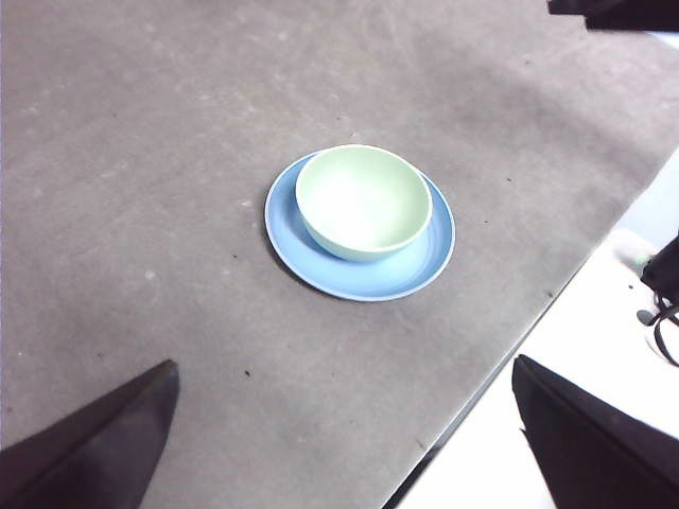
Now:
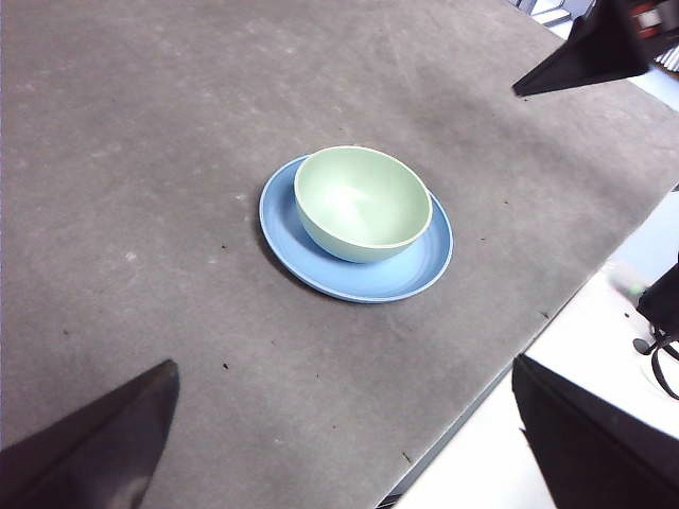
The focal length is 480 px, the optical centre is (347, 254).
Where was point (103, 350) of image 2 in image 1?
[135, 369]
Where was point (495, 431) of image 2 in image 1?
[502, 413]
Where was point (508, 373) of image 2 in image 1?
[512, 361]
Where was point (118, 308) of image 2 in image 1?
[144, 327]
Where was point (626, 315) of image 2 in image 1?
[630, 287]
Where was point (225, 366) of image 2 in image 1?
[247, 373]
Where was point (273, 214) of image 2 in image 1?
[278, 220]
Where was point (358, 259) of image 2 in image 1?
[364, 259]
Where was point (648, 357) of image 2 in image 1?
[652, 328]
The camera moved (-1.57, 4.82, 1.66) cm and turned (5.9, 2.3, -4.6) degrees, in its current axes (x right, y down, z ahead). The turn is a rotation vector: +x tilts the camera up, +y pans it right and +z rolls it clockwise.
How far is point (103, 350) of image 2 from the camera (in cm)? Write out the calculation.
Same point in image 1: (135, 369)
Lens distortion: small
With the camera's turn undone = (135, 369) rotated by (-5.9, -2.3, 4.6) degrees = (94, 406)
Parallax in y = 406 - 350 = 56 px
Pixels from centre = 406 - 254 = 152 px
Depth = (focal length * move down - pixels from centre * move ahead) / parallax = (480 * 4.82 - 152 * 1.66) / 56 = (2313.6 - 252.32) / 56 = 2061.28 / 56 = 36.8 cm
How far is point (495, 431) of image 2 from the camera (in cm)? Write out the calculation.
Same point in image 1: (502, 413)
Lens distortion: small
With the camera's turn undone = (502, 413) rotated by (-5.9, -2.3, 4.6) degrees = (471, 479)
Parallax in y = 479 - 431 = 48 px
Pixels from centre = 479 - 254 = 225 px
Depth = (focal length * move down - pixels from centre * move ahead) / parallax = (480 * 4.82 - 225 * 1.66) / 48 = (2313.6 - 373.5) / 48 = 1940.1 / 48 = 40.4 cm
